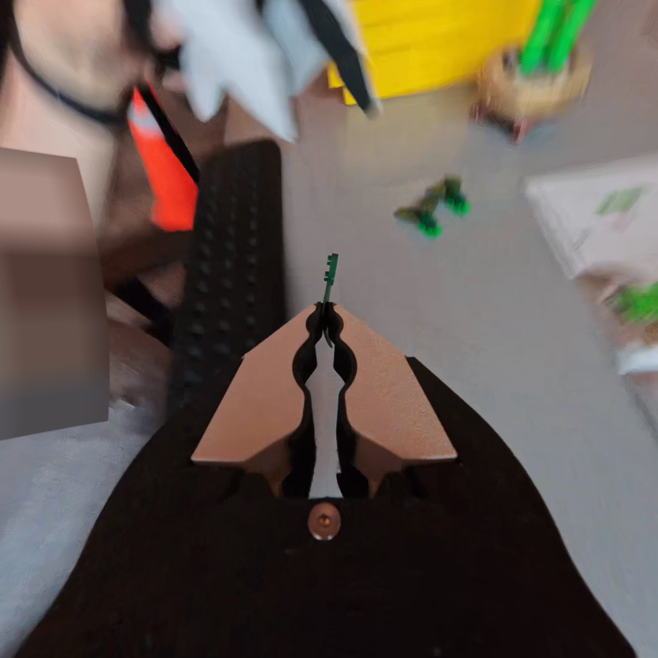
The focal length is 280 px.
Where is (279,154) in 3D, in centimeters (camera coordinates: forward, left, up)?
(34.0, 6.1, 21.5)

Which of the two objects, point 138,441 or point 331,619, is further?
point 138,441

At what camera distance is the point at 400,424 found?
7.2cm

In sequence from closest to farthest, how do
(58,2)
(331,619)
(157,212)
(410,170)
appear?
(331,619), (58,2), (410,170), (157,212)

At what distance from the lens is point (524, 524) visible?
0.053 metres

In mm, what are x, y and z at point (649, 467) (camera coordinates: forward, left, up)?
(162, -187, -81)

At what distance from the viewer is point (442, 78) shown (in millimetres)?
358

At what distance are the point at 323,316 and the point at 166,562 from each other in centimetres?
10.0

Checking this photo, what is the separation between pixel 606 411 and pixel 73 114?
1.313 ft

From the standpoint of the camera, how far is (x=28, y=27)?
14.8 centimetres

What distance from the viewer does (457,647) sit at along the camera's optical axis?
1.47 inches

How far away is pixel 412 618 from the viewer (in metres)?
0.040

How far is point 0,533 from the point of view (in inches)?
6.47

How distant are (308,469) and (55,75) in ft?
0.958

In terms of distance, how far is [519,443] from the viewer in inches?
7.03

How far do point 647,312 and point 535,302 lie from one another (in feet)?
0.220

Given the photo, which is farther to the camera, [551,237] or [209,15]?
[551,237]
